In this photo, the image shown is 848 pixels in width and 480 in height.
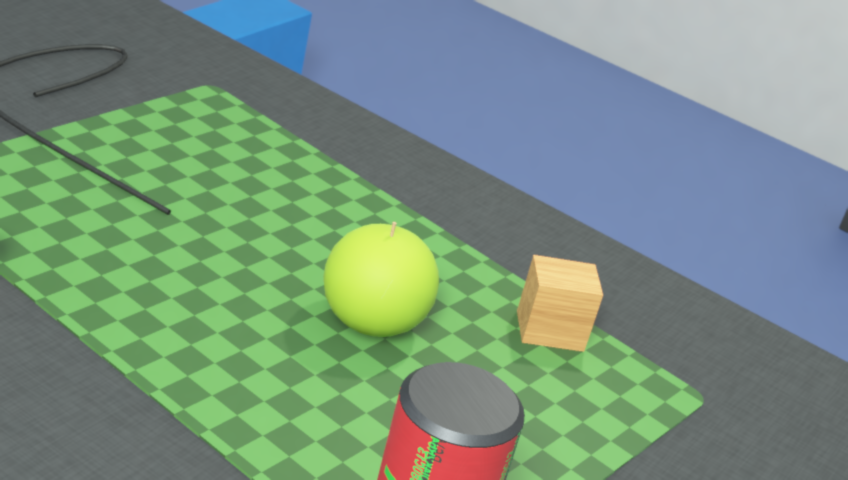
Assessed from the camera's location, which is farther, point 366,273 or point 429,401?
point 366,273

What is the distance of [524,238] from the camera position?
1109 millimetres

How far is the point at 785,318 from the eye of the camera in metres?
2.625

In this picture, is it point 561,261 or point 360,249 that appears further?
point 561,261

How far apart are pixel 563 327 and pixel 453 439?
0.302 m

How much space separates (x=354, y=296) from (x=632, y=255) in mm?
299

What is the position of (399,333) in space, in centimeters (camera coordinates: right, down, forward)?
(-1.6, 6.3, 93.7)

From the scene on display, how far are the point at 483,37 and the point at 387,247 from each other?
2585mm

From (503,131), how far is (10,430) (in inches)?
90.35

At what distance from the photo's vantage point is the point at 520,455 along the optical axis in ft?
2.885

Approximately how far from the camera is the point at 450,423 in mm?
696

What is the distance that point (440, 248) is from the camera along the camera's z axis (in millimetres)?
1066

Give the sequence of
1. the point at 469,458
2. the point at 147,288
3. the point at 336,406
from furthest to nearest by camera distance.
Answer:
the point at 147,288
the point at 336,406
the point at 469,458

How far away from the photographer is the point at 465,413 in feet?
2.314

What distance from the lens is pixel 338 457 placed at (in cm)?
84.2

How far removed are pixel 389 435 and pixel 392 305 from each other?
19.5cm

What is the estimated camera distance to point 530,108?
10.376 feet

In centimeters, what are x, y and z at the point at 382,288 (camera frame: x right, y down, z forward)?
(-2.7, 3.2, 90.9)

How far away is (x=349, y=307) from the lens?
3.013 feet

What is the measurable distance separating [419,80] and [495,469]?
2.504m

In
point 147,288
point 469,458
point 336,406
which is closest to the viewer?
point 469,458

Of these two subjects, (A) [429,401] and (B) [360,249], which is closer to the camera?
(A) [429,401]

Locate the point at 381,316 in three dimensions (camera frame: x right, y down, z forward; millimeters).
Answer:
(-28, 50, 916)
